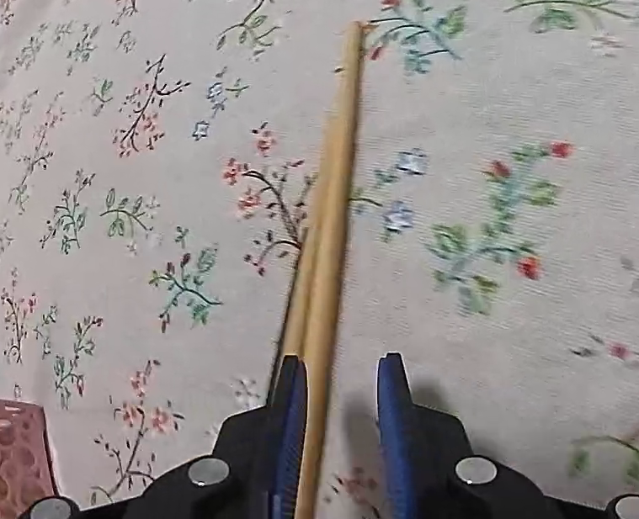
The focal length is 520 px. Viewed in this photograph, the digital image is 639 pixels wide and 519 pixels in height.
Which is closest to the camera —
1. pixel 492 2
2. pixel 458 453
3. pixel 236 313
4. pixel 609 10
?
pixel 458 453

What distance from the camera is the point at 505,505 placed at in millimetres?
70

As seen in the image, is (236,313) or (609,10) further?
(236,313)

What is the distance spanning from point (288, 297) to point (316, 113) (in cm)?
6.7

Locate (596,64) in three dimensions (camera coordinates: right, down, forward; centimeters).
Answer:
(8.1, -5.7, 12.9)

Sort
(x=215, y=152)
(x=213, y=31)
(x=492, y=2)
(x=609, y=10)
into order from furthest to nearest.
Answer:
(x=213, y=31), (x=215, y=152), (x=492, y=2), (x=609, y=10)

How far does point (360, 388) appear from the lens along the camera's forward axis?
14.9 centimetres

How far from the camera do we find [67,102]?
30.1 centimetres

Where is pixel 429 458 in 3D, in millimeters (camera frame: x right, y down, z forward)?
(19, 36, 87)

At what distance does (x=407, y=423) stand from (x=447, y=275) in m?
0.057

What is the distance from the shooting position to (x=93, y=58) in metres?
0.297

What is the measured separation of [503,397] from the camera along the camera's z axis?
125 millimetres

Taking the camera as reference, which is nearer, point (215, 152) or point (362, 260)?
point (362, 260)

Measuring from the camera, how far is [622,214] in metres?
0.118

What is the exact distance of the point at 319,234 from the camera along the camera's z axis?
0.166 meters

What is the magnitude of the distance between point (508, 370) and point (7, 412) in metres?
0.240

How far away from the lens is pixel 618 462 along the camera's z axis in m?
0.104

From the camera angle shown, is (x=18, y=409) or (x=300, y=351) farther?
(x=18, y=409)

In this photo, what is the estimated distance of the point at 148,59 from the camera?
25.7 centimetres

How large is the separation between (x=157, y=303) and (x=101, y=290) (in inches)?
1.73

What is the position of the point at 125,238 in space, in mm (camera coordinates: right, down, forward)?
(-90, -9, 230)

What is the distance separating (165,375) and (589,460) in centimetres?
15.5

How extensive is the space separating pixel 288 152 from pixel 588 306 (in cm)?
11.6
